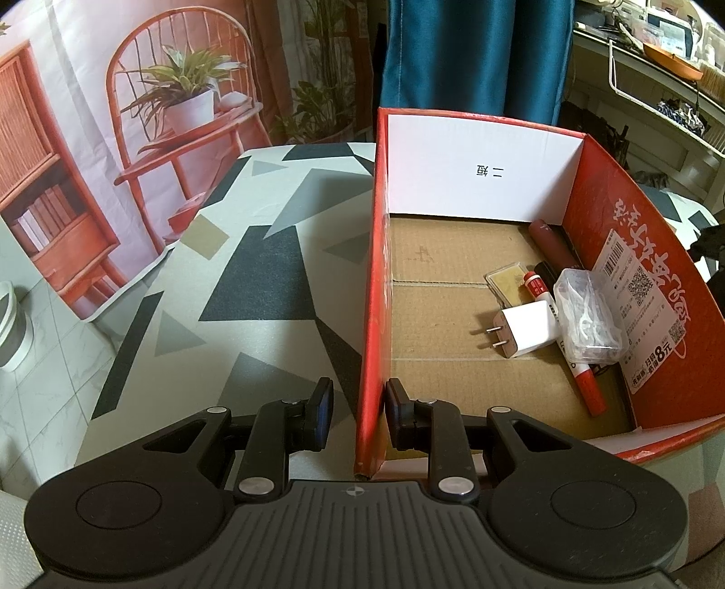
The straight-line distance between the white plug charger located at [528, 335] and the small yellow card located at [507, 281] is 7.6cm.
The straight-line distance between the red marker located at [589, 389] and the dark red tube located at [550, 242] is 16.2cm.
The straight-line distance between the red cardboard box located at [480, 153] and the printed backdrop located at [135, 135] is 77.6cm.
The straight-line distance between the spot at [572, 362] and the spot at [529, 84] is 48.6cm.
The straight-line distance between the spot at [630, 166] and the spot at [424, 323] is 124.8cm.
The straight-line distance between the spot at [113, 417] and the spot at [128, 362] is 6.0cm.
